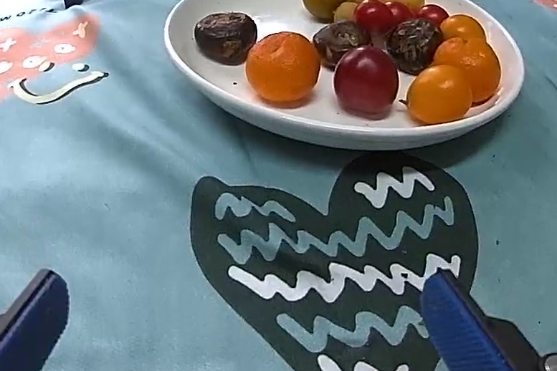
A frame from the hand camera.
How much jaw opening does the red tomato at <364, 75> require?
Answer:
Approximately 1.5 inches
